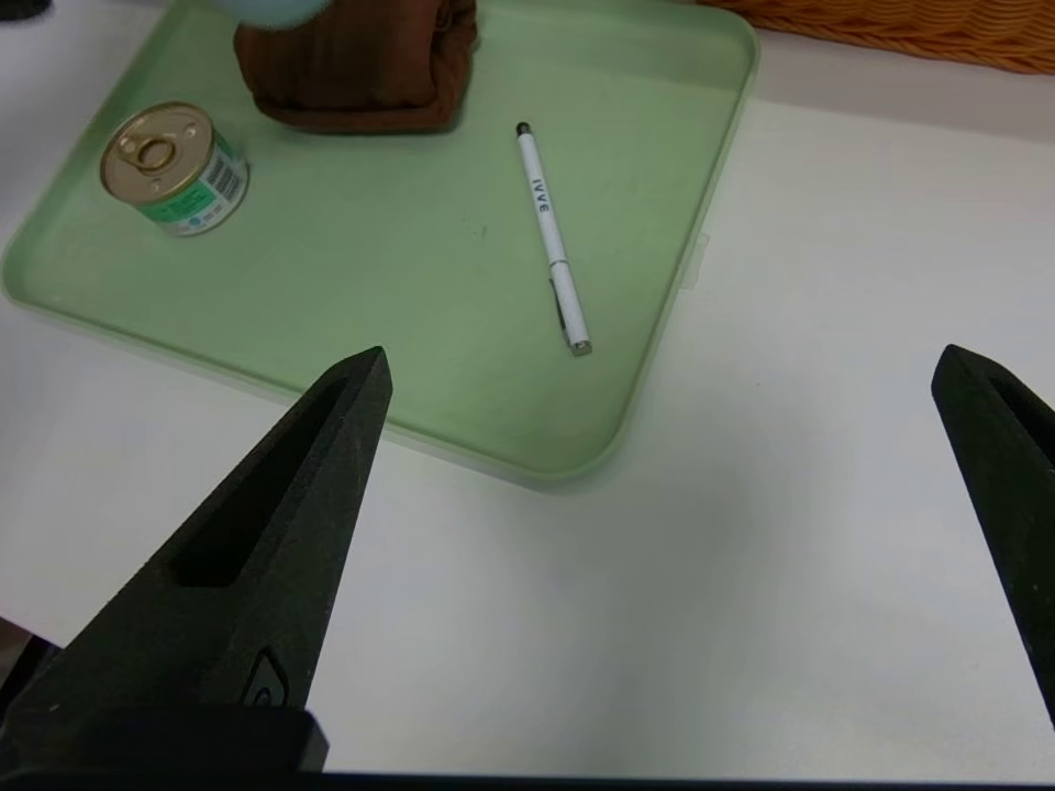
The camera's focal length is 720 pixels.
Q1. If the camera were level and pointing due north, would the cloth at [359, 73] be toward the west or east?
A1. West

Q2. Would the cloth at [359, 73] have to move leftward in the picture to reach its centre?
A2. No

